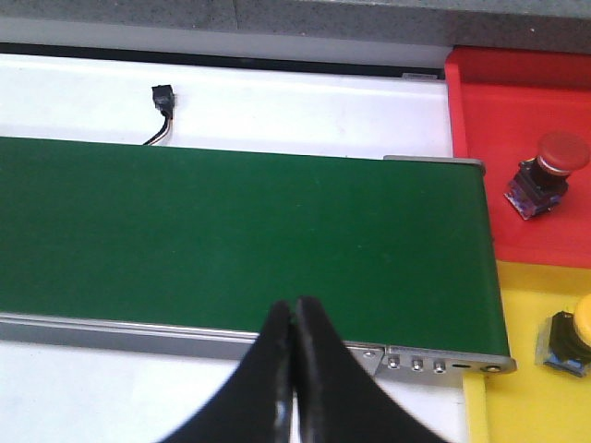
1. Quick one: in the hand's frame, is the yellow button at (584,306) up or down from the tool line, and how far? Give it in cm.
Down: 8.7 cm.
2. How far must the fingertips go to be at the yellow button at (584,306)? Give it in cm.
25.2 cm.
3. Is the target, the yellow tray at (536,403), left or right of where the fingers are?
Right.
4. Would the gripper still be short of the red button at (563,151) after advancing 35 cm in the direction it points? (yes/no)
No.
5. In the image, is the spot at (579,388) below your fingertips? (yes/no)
Yes.
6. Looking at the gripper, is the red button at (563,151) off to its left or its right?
Right.
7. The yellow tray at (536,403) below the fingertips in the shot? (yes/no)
Yes.
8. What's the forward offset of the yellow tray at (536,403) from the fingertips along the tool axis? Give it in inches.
6.3 in.
